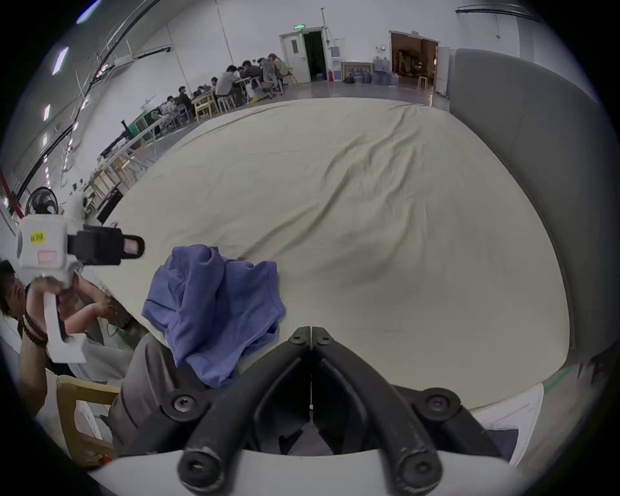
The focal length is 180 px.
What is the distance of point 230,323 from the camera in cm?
25.0

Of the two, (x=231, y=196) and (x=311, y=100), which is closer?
(x=231, y=196)

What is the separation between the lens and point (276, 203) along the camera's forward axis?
39.3cm

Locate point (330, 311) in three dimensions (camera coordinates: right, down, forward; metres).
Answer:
(0.030, 0.090, 0.253)

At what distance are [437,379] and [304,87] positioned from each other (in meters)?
6.546

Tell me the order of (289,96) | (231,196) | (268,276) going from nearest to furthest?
(268,276), (231,196), (289,96)

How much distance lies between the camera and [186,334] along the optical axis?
20.9cm

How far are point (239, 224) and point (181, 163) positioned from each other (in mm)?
655

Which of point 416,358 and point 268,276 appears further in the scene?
point 268,276

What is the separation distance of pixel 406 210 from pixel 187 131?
5.397m

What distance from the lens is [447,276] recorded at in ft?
0.810

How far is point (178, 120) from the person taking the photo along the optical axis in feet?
12.944

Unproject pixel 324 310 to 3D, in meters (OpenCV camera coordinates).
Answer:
(0.020, 0.090, 0.255)

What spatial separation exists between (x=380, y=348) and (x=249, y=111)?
4.721 feet

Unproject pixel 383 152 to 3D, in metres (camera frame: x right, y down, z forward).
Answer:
(0.218, -0.282, 0.466)

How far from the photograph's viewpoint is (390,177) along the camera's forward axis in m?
0.397

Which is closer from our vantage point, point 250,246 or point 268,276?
point 268,276

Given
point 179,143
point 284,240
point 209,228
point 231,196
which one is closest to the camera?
point 284,240

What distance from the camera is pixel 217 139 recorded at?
2.501 ft

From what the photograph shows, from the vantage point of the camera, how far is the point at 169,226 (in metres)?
0.423

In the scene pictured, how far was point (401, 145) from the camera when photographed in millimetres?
487

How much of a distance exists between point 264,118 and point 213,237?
80.3 centimetres

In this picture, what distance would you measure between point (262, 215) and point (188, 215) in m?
0.244
